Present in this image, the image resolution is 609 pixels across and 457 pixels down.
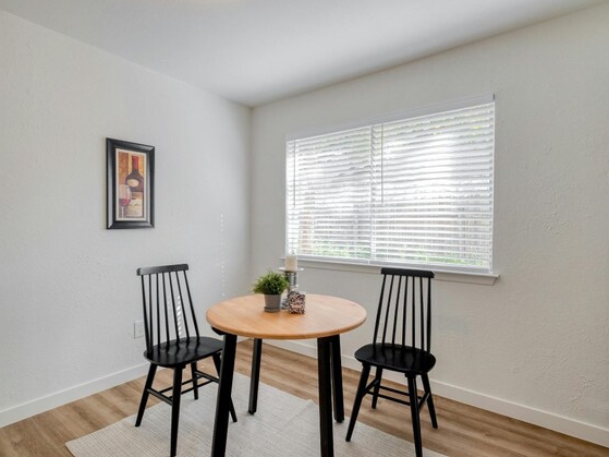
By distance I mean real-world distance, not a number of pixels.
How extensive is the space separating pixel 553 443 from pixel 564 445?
0.17ft

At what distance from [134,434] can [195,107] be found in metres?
2.60

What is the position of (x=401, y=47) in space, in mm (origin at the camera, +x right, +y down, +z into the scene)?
(686, -1279, 2467)

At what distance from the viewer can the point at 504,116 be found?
2294mm

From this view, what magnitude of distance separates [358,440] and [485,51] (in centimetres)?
260

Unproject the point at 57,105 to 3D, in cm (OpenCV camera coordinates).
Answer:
(-166, -83, 236)

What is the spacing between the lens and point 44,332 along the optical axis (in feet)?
7.64

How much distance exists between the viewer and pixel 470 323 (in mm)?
2435

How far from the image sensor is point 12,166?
2.18 meters

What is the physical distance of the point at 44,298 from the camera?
233 centimetres

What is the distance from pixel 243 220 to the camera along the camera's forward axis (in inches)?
148

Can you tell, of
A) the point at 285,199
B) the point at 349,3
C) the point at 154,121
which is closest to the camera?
the point at 349,3

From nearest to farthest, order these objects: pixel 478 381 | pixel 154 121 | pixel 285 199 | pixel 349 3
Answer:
pixel 349 3, pixel 478 381, pixel 154 121, pixel 285 199

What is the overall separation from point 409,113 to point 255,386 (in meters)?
2.24

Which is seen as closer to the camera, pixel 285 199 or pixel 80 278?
pixel 80 278

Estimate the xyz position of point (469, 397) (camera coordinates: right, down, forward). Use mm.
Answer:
(1140, 1169, 2421)

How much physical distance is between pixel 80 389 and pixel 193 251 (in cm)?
132

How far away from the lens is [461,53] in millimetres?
2460

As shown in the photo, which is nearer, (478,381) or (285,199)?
(478,381)

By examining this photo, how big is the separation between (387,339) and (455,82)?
2.01m

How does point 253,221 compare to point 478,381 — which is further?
point 253,221

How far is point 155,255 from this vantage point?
294cm

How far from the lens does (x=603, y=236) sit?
1.99m
